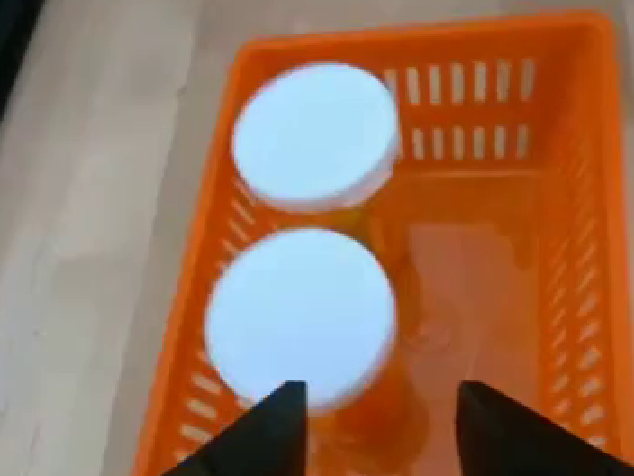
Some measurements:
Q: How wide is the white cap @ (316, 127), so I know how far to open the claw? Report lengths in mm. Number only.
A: 46
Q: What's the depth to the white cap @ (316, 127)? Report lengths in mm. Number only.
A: 161
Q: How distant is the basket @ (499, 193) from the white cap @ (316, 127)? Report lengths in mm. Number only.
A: 82
